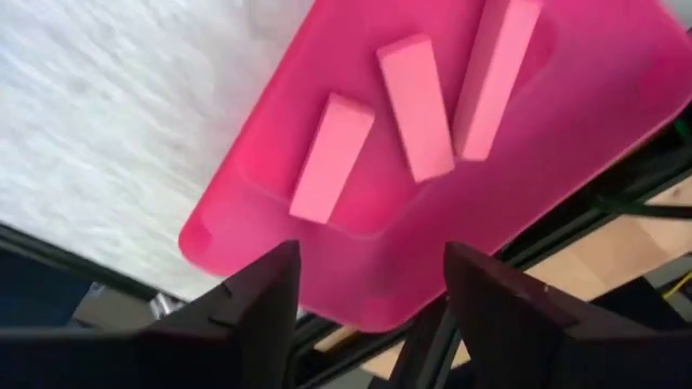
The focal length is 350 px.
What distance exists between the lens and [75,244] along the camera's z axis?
0.815 ft

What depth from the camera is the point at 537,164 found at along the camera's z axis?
16.8 cm

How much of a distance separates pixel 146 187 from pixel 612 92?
25.3 centimetres

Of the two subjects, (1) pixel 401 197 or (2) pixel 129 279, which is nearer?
(1) pixel 401 197

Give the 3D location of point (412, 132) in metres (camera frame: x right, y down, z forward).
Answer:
(0.035, -0.033, 0.184)

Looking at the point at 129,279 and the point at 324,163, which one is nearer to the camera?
the point at 324,163

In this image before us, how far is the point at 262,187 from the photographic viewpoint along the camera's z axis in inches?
8.69

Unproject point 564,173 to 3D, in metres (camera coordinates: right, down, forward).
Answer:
(0.095, -0.009, 0.151)

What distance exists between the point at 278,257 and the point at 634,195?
8.53 inches

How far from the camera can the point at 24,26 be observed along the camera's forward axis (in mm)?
164

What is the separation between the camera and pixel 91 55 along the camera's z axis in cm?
17.2

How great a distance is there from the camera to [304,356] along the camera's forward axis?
0.324 meters

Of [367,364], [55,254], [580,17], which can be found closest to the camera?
[580,17]

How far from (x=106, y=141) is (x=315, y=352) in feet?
0.802

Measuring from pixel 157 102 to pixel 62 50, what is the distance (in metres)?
0.047

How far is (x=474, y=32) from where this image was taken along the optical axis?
0.551 ft

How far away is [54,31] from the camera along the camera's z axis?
0.543 feet

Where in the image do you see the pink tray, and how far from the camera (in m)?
(270,233), 0.206 m
